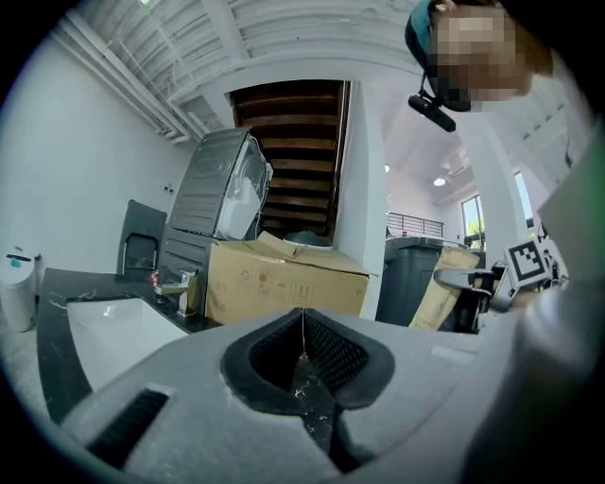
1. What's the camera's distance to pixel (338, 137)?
Depth: 4.5 ft.
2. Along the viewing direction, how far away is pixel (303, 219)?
About 7.9 ft from the camera.
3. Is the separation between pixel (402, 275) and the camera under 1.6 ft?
No
